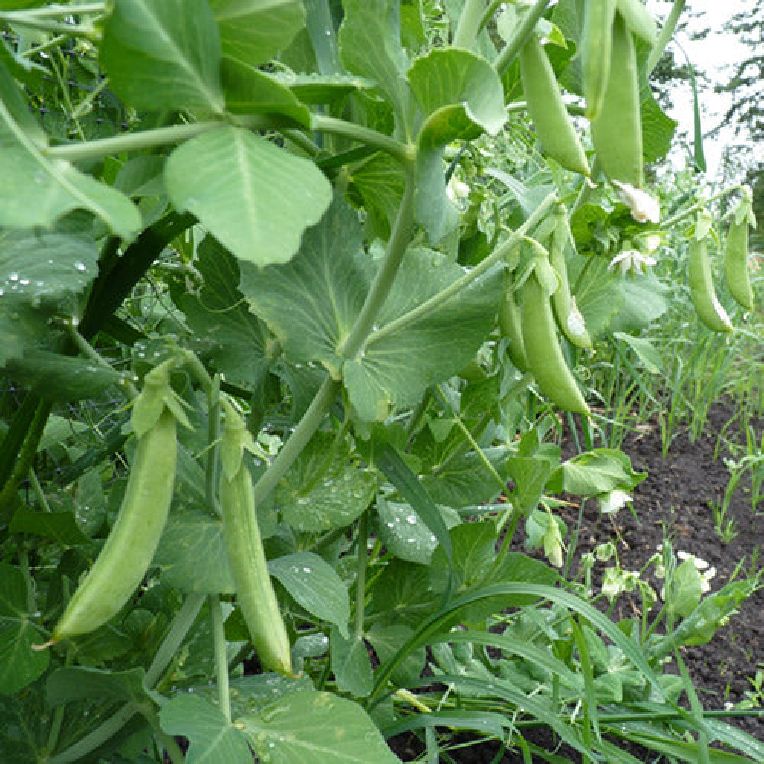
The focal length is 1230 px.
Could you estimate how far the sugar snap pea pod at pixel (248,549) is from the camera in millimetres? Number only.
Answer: 359
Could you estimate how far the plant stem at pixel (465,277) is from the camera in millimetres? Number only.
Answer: 418
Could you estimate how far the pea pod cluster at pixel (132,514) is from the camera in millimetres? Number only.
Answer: 333
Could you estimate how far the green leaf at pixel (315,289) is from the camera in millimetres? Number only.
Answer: 427
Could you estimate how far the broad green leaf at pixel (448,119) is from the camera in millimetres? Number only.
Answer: 336
